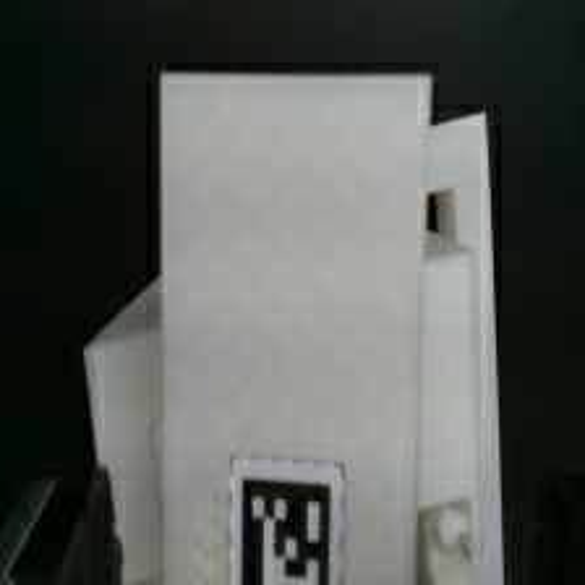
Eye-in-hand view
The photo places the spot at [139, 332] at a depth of 128 mm.
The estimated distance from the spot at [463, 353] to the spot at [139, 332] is 104 mm.
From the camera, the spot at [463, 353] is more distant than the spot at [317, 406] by 40 mm.
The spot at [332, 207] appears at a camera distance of 94 mm.
